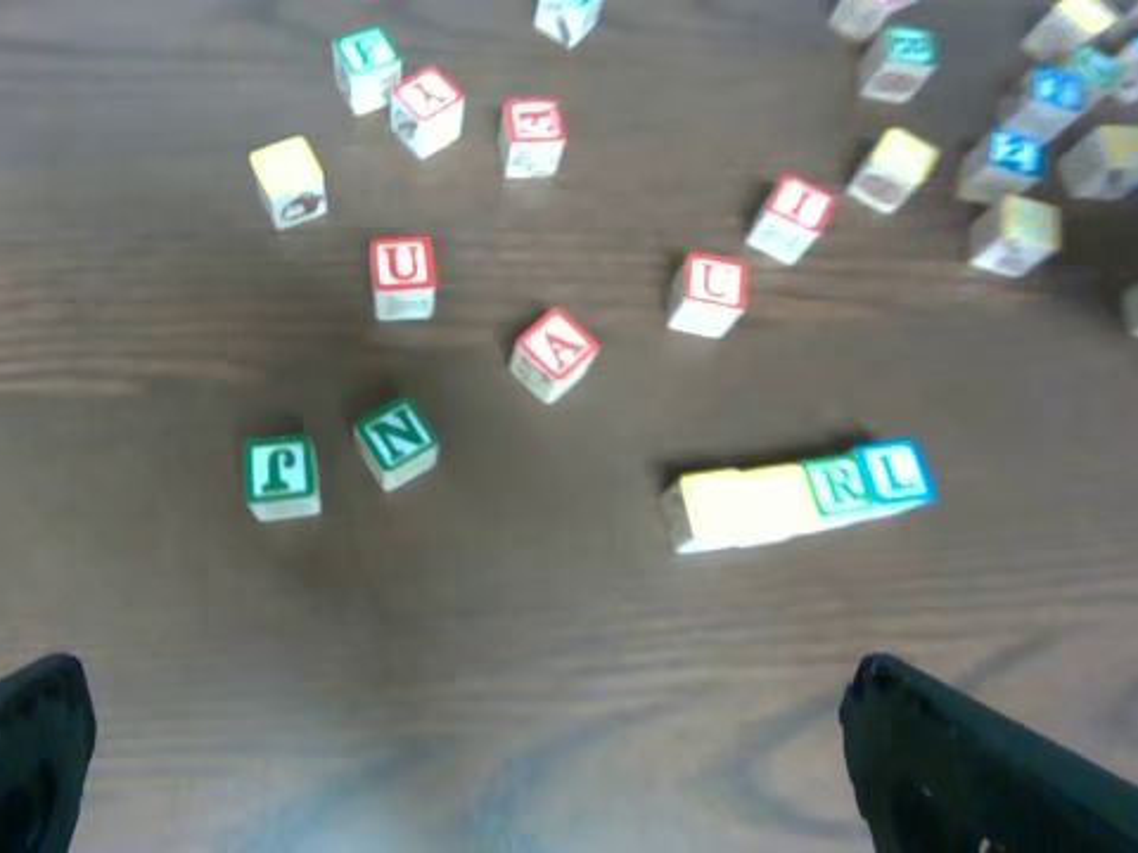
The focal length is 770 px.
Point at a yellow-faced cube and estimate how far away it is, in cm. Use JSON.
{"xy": [290, 174], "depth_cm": 39.8}
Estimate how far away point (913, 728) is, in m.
0.079
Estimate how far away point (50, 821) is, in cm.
9.0
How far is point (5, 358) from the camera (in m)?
0.382
